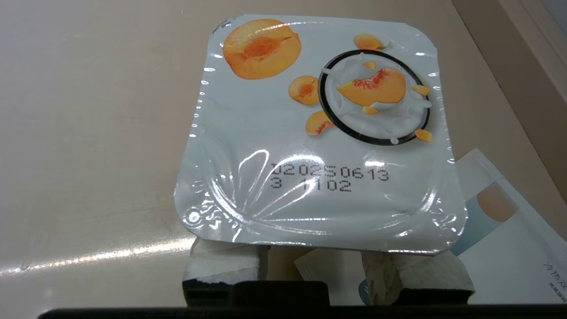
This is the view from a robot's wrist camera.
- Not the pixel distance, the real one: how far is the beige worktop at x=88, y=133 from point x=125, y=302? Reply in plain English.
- The actual distance between the beige worktop at x=88, y=133 and point x=125, y=302 is close to 9.2 centimetres.
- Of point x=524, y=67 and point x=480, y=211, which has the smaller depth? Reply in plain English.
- Looking at point x=524, y=67 and point x=480, y=211, what sits nearer the lens is point x=480, y=211.
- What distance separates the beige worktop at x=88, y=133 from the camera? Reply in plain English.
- The beige worktop at x=88, y=133 sits 15.9 centimetres from the camera.
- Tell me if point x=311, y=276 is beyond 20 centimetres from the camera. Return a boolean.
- false
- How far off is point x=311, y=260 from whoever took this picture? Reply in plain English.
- The camera is separated from point x=311, y=260 by 13.6 centimetres.
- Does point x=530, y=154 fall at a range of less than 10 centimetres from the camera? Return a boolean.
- false
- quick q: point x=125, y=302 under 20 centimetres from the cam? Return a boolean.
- true
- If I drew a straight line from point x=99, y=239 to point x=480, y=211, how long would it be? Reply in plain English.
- Going straight from point x=99, y=239 to point x=480, y=211 covers 19.2 centimetres.
